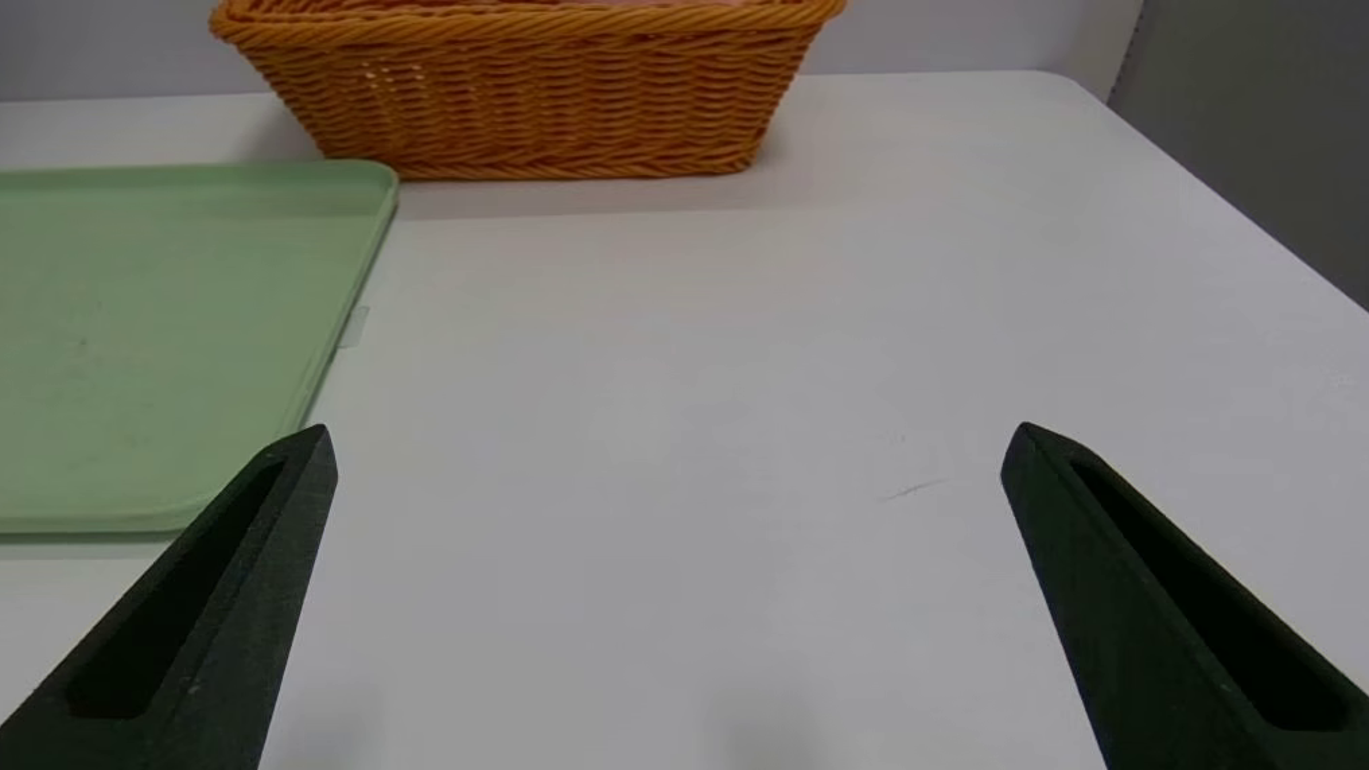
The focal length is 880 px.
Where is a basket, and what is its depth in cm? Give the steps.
Pixel: (455, 89)
Edges: (273, 89), (785, 89)
Size in the image = 785 − 273 = 512 px
Real size ≈ 24.1 cm
Depth = focal length × real size / size in the image = 880 × 24.1 / 512 = 41.4 cm
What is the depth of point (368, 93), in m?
0.410
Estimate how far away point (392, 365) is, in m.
0.327
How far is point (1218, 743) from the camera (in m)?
0.074
